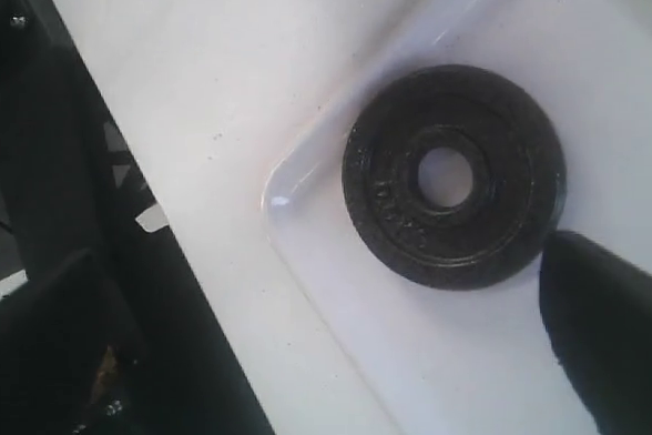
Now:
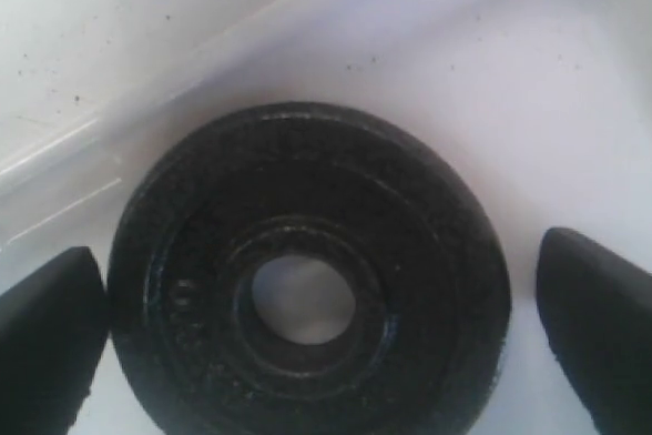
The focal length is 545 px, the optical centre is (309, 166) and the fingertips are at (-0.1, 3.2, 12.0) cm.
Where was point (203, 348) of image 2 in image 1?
[397, 216]
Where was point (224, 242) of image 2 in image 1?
[397, 151]
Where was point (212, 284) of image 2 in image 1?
[393, 177]
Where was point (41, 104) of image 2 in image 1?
[303, 115]
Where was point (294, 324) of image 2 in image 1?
[443, 197]
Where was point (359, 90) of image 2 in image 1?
[456, 54]
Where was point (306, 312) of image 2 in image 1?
[448, 190]
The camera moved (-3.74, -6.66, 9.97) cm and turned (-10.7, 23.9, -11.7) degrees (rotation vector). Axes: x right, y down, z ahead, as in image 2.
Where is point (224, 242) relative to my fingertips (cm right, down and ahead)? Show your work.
Match in image 1: (397, 151)
Lens distortion: small
Corrected for the turn = (397, 151) rotated by (10.7, -23.9, 11.7) degrees = (178, 40)
Parallax in y = 40 − 242 = -202 px
Pixels from centre = 40 − 166 = -126 px
Depth = (focal length × move down − pixels from centre × move ahead) / parallax = (545 × (-6.66) − (-126) × 9.97) / (-202) = (-3629.7 − (-1256.22)) / (-202) = -2373.48 / (-202) = 11.7 cm
Right of the camera = (x − centre x) × depth / focal length = (224 − 309) × 11.7 / 545 = -1.8 cm
Down from the camera = (y − centre y) × depth / focal length = (242 − 166) × 11.7 / 545 = 1.6 cm
Offset = (right, down, depth) − fingertips = (-1.8, 1.6, 11.7) − (-0.1, 3.2, 12.0) = (-1.7, -1.6, -0.3) cm
Would closing now pinch that exact spot? maybe
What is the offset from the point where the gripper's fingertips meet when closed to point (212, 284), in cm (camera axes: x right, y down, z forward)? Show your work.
Match in image 1: (393, 177)
Lens distortion: small
Corrected for the turn = (393, 177) rotated by (10.7, -23.9, 11.7) degrees = (169, 66)
Parallax in y = 66 − 284 = -218 px
Pixels from centre = 66 − 166 = -100 px
Depth = (focal length × move down − pixels from centre × move ahead) / parallax = (545 × (-6.66) − (-100) × 9.97) / (-218) = (-3629.7 − (-997)) / (-218) = -2632.7 / (-218) = 12.1 cm
Right of the camera = (x − centre x) × depth / focal length = (212 − 309) × 12.1 / 545 = -2.2 cm
Down from the camera = (y − centre y) × depth / focal length = (284 − 166) × 12.1 / 545 = 2.6 cm
Offset = (right, down, depth) − fingertips = (-2.2, 2.6, 12.1) − (-0.1, 3.2, 12.0) = (-2.1, -0.6, 0.1) cm
Would closing now pinch that exact spot? maybe
